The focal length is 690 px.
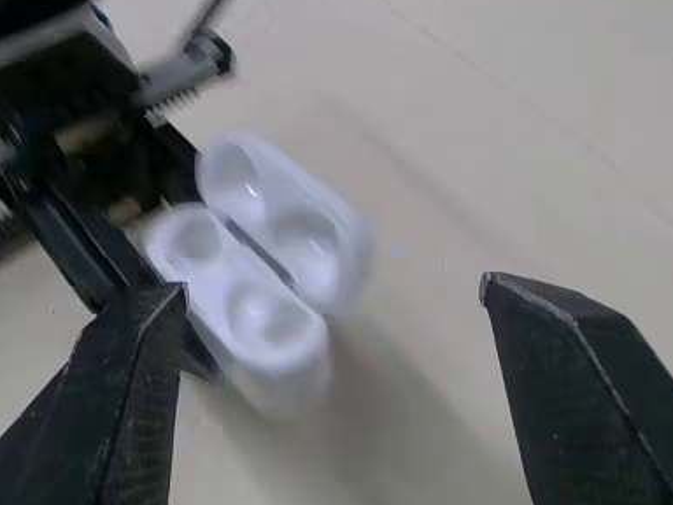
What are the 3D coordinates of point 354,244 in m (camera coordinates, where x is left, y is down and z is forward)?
(-0.004, -0.002, 0.153)

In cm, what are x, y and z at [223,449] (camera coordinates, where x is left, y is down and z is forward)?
(4.0, 6.9, 23.8)

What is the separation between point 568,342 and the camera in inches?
3.09

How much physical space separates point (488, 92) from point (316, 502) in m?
0.218

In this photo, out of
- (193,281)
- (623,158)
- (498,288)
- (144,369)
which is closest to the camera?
(144,369)

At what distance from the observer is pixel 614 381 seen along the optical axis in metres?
0.071

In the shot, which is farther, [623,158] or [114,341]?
[623,158]

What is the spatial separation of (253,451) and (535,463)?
164 millimetres

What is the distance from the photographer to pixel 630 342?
76mm

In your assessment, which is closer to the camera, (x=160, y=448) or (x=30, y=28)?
(x=160, y=448)

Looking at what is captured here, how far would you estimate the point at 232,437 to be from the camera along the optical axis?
0.791 feet

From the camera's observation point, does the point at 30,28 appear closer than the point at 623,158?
Yes

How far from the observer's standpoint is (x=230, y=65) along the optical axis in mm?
216

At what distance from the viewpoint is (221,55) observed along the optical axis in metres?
0.214

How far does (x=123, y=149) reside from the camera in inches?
7.73

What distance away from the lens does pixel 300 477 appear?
0.754 ft

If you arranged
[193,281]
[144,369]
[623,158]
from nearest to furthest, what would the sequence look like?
1. [144,369]
2. [193,281]
3. [623,158]

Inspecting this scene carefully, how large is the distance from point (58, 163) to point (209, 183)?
43 mm

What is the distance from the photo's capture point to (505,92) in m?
0.344

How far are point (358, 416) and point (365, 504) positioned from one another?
0.101ft

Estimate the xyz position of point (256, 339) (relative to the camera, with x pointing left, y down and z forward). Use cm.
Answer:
(1.7, 1.9, 14.8)

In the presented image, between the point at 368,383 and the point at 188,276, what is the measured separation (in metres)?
0.107

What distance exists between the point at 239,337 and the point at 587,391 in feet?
0.289
